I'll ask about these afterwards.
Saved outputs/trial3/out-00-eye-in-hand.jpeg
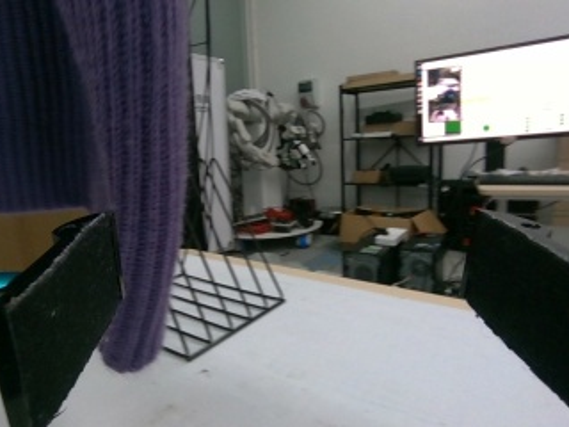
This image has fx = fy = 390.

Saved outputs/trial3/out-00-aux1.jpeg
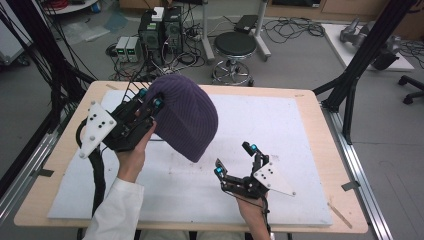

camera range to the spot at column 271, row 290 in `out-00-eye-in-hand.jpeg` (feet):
1.7
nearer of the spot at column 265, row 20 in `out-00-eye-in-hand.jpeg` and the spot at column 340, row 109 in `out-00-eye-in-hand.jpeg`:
spot at column 340, row 109 in `out-00-eye-in-hand.jpeg`
